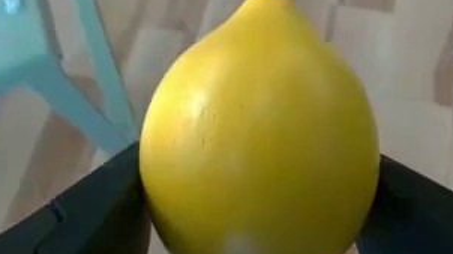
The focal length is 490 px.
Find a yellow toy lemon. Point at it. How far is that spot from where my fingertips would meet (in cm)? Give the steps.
Where the fingertips would meet: pixel (247, 173), depth: about 11.0 cm
Yellow toy lemon: pixel (260, 160), depth: about 7.6 cm
Forward = object depth - fingertip depth = 7.6 - 11.0 = -3.4 cm
Right of the fingertips: about -0.1 cm
Down from the fingertips: about -0.8 cm
Total distance = sqrt(forward^2 + right^2 + down^2) = sqrt((-3.4)^2 + (-0.1)^2 + (-0.8)^2) = 3.5 cm
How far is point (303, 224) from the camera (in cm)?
7.8
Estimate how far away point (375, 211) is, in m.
0.089
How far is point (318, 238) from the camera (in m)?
0.079
